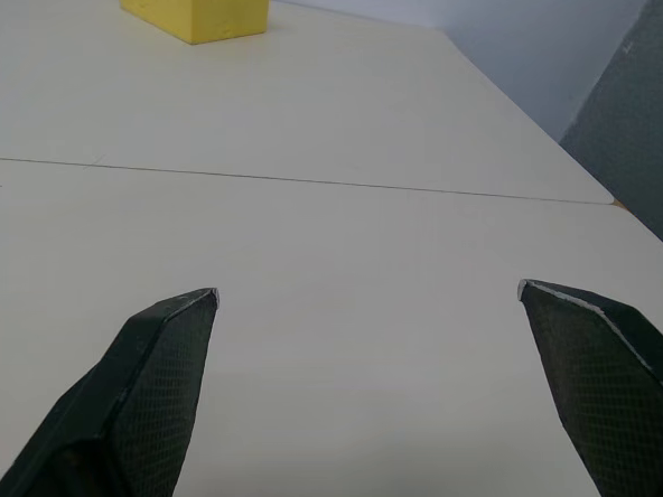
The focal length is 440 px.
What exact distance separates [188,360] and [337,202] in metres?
0.181

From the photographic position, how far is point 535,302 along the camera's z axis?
9.5 cm

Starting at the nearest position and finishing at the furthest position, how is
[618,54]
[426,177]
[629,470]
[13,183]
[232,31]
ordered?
[629,470], [13,183], [426,177], [232,31], [618,54]

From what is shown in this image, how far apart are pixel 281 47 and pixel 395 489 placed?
1.344ft

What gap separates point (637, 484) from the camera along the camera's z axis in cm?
6.4

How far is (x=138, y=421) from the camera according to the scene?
0.206 feet

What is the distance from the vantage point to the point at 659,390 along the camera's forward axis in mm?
61

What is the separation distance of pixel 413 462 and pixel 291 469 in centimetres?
3.1

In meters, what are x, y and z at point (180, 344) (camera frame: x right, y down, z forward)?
(-0.027, 0.017, 0.079)

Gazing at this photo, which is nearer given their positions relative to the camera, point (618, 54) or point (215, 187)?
point (215, 187)

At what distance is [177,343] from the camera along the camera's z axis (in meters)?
0.077

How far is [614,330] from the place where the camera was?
0.070 m

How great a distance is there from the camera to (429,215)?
0.870ft

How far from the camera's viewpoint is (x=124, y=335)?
0.233ft

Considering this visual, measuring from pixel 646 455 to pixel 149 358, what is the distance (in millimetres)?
74

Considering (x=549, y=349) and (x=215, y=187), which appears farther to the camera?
(x=215, y=187)

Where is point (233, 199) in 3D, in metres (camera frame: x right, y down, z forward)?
(-0.052, -0.026, 0.235)

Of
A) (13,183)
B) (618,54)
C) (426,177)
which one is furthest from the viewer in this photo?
(618,54)

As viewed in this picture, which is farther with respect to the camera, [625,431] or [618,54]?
[618,54]

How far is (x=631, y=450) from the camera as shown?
6.6cm

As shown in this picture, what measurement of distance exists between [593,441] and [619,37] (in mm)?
811

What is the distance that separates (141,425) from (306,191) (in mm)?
201

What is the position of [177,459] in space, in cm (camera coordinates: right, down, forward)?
(-2.7, 3.7, 7.6)
